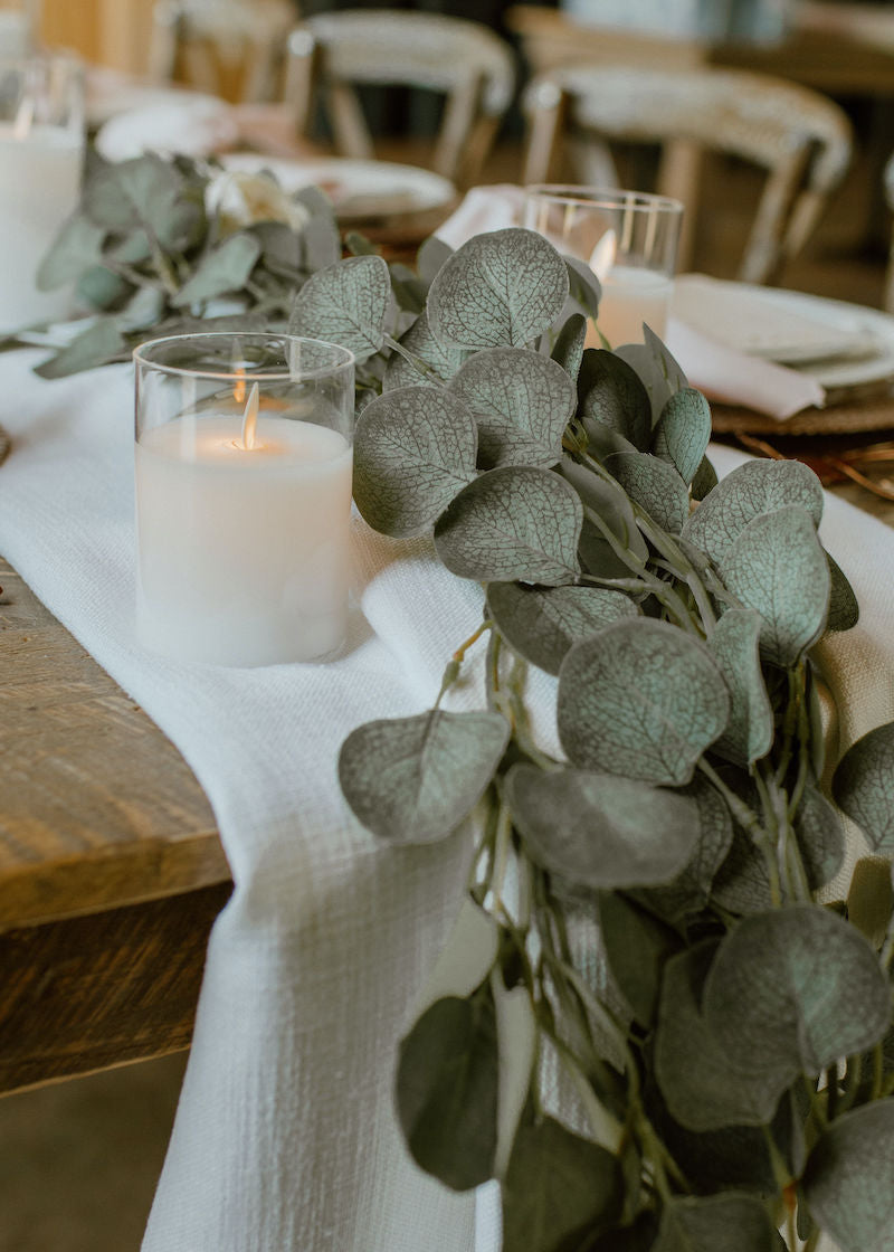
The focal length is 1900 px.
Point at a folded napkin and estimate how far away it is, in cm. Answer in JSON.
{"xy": [682, 337], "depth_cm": 109.0}
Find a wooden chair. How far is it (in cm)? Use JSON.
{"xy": [713, 125], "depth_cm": 199.3}
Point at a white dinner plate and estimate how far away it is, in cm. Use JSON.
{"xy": [354, 183], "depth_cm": 156.1}
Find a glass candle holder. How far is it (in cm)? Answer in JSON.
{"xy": [241, 498], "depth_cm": 74.6}
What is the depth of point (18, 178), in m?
1.10
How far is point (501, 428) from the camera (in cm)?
77.0
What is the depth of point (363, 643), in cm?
79.1
